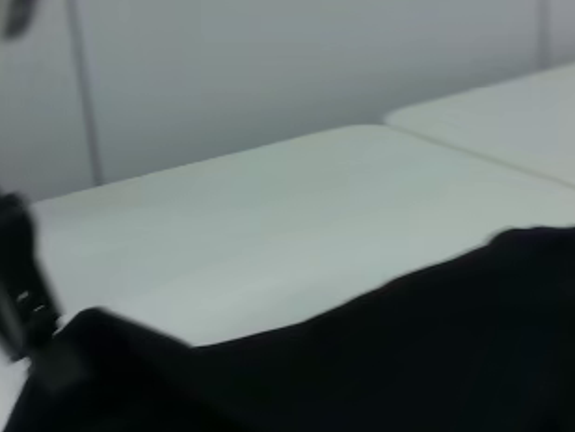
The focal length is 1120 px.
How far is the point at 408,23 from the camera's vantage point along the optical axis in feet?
3.10

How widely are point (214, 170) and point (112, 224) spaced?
0.11 metres

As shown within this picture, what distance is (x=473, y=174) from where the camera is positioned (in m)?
0.74

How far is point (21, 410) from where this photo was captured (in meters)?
0.48

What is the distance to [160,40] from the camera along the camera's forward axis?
862 millimetres

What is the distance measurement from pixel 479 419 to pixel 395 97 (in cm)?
54.7

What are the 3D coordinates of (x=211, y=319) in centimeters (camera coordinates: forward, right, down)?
(57.6, -3.9, 5.3)

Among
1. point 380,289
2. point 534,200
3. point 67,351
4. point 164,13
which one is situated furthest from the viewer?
point 164,13

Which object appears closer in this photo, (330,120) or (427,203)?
(427,203)

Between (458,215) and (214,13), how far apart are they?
0.30 metres

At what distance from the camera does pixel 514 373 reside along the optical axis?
0.48 m

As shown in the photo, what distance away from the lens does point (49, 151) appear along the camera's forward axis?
85.3cm

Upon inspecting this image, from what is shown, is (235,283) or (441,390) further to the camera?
(235,283)

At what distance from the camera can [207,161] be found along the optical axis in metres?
0.84

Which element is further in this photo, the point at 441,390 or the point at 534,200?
the point at 534,200

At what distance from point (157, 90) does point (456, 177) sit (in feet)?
0.86

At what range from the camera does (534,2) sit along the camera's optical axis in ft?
3.25

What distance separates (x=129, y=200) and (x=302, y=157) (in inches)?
5.20

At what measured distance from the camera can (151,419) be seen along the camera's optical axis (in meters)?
0.46

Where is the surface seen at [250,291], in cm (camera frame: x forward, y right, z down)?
(60.3, -2.0, 4.0)

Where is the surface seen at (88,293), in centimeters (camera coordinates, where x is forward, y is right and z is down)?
(62.7, -11.2, 4.3)

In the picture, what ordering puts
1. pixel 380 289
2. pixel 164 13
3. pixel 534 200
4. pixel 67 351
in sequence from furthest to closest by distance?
1. pixel 164 13
2. pixel 534 200
3. pixel 380 289
4. pixel 67 351

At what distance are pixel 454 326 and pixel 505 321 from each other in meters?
0.02
